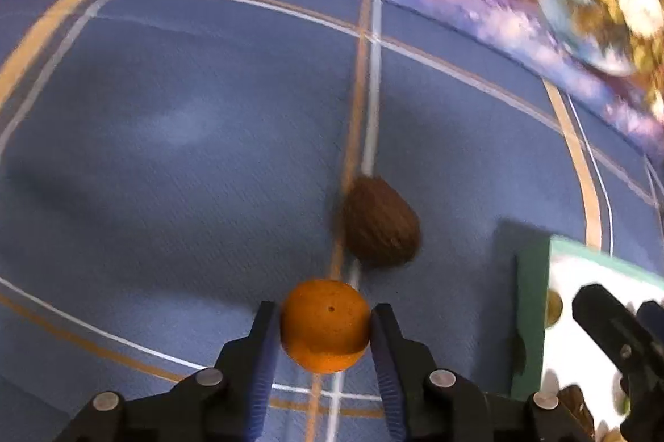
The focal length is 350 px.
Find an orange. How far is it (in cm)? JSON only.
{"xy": [325, 333], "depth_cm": 11.6}
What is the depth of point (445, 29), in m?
0.26
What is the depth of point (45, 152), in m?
0.14
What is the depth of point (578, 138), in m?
0.27
